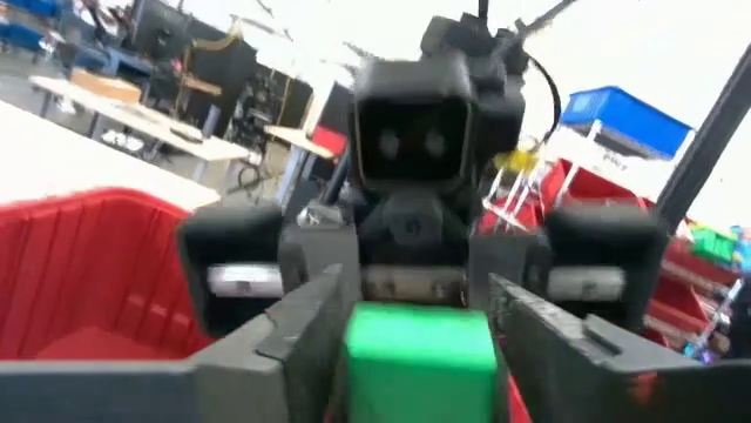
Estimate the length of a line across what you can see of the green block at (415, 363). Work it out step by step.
Actual size ≈ 3.0 cm
Edges: (347, 363), (495, 363)
Size in pixels = 495 − 347 = 148 px
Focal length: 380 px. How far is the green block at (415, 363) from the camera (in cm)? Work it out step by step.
Depth = focal length × actual size ÷ size in pixels = 380 × 3.0 ÷ 148 = 7.7 cm
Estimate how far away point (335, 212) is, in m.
1.097
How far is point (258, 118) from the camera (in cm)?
465.7
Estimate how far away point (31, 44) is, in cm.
387.5
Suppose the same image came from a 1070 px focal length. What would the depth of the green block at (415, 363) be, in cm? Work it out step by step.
Depth = focal length × actual size ÷ size in pixels = 1070 × 3.0 ÷ 148 = 21.7 cm
